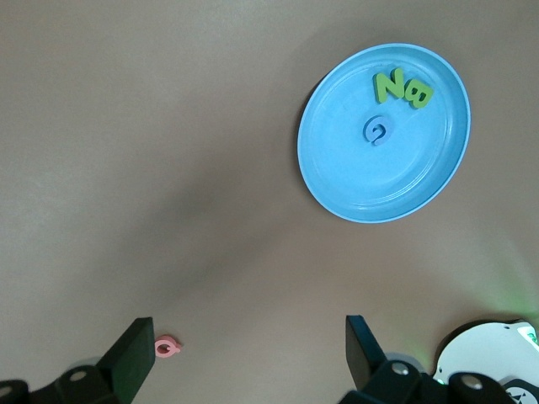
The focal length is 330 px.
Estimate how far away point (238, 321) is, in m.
0.460
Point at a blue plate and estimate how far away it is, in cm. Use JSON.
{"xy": [354, 181], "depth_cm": 39.0}
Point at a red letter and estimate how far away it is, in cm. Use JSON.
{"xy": [168, 346], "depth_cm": 45.6}
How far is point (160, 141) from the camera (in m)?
0.353
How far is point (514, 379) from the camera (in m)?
0.435
